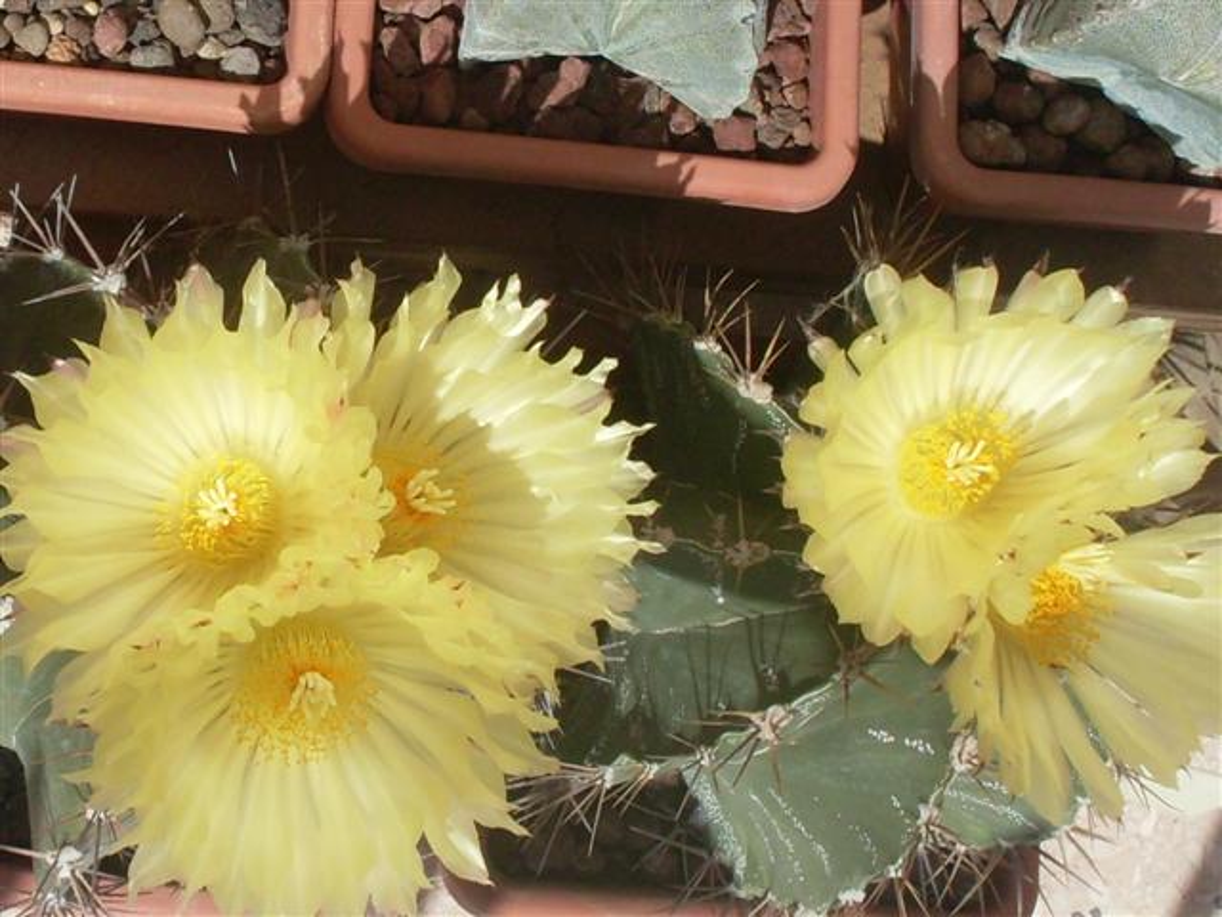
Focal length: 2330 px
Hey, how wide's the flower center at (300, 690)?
A grasp on the flower center at (300, 690) requires a jaw opening of about 2.6 cm.
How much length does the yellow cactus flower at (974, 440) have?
A ruler laid along the yellow cactus flower at (974, 440) would read about 8.1 cm.
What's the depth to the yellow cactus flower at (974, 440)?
The yellow cactus flower at (974, 440) is at a depth of 46.2 cm.
